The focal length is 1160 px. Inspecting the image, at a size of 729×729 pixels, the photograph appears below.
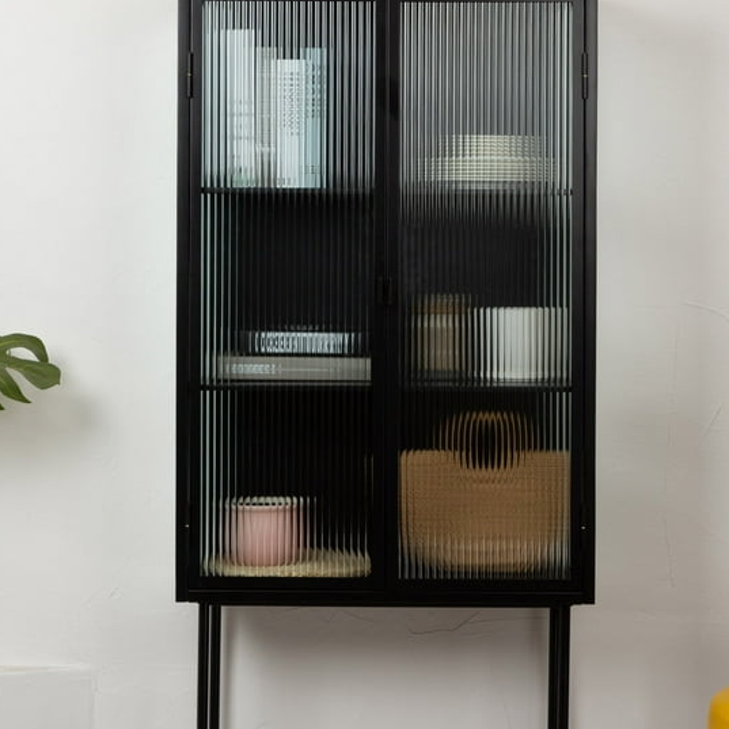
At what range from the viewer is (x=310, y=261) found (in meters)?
2.29

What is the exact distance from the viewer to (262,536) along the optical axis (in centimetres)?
228

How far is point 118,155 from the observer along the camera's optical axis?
262cm

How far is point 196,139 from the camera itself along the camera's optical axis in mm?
2276

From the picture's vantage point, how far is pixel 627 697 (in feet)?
8.57

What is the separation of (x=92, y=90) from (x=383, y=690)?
1.50 meters

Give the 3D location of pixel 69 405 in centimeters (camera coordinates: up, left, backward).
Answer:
(-9, 66, -262)

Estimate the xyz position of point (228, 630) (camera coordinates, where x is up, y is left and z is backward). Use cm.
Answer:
(-60, 31, -262)

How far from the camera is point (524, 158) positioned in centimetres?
228

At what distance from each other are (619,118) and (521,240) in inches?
20.3

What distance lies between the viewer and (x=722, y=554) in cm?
261

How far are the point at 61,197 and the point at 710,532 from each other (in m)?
1.64

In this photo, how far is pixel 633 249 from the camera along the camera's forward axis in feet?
8.55

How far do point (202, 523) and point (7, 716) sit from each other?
0.71 m

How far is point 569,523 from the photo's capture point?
227 cm

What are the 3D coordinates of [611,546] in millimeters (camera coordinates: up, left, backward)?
(-413, -561, -2611)

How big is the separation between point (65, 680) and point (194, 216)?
3.60 ft

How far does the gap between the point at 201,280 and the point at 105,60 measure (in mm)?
669
